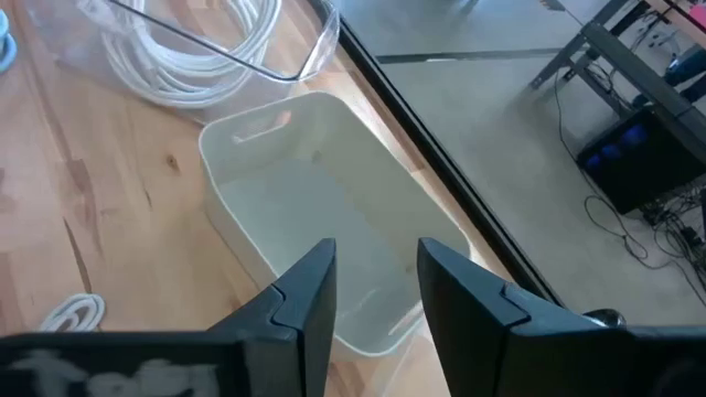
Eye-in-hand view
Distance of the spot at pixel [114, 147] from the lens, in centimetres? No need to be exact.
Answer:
Depth: 30 centimetres.
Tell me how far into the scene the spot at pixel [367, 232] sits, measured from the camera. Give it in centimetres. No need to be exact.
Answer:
Maybe 35 centimetres.
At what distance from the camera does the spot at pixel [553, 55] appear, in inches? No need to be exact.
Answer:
131 inches from the camera.
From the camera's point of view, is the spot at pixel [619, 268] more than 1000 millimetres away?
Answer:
yes
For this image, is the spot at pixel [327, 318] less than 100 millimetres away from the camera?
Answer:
yes
